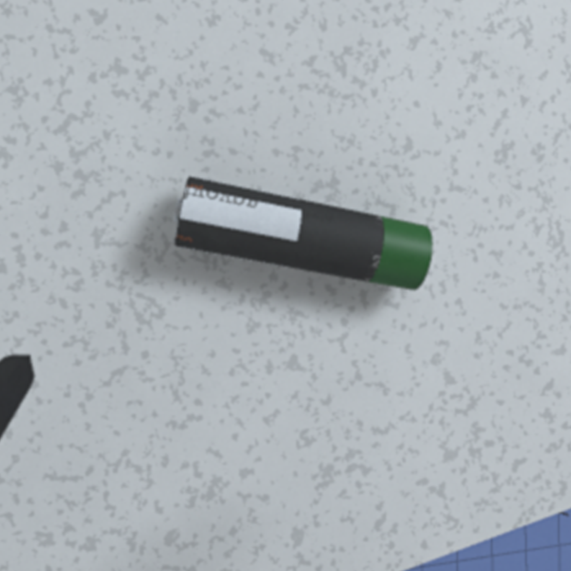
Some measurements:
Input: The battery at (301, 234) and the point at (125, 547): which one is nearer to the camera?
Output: the battery at (301, 234)
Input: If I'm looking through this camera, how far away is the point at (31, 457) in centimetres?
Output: 16.5 cm
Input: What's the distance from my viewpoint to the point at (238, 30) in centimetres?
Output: 15.8 cm
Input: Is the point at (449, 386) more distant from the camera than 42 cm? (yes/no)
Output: no
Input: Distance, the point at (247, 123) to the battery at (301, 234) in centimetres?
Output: 3.7 cm
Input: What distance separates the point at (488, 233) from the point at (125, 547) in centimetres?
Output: 13.3 cm
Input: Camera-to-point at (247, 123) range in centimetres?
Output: 16.2 cm
